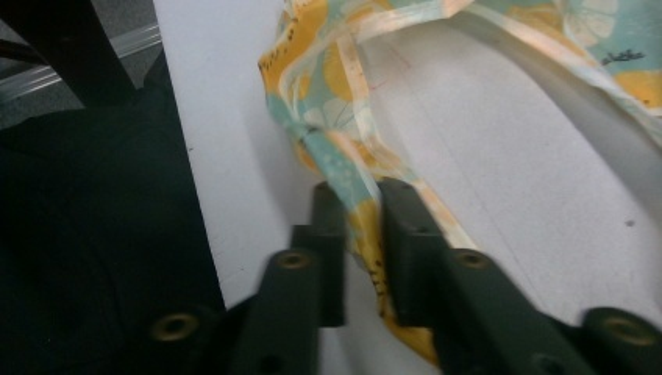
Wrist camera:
Input: With the surface at [431, 232] as zero, what's the depth of the surface at [559, 207]? Use cm. Round it.
Output: 6
Input: Which lies at a shorter distance from the camera: the surface at [594, 200] or the surface at [97, 55]?
Output: surface at [594, 200]
Input: Order the surface at [110, 278] and the surface at [478, 158] by distance to the camera: which is closest?
Output: surface at [478, 158]
Input: What's the range from the camera to the surface at [623, 225]? Use cm. Round it.
Output: 13
